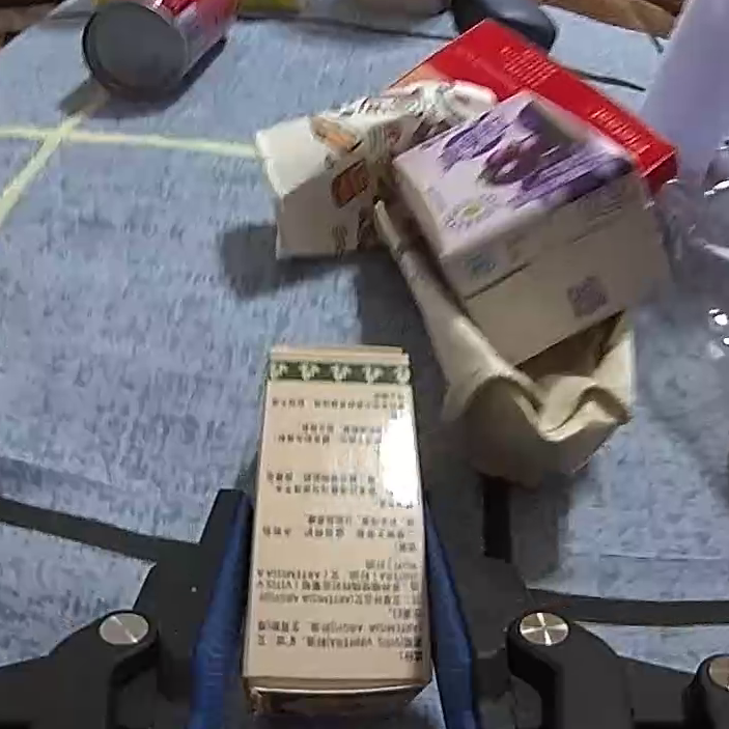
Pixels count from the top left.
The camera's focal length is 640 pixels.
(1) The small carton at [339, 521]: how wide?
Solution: 2.8 cm
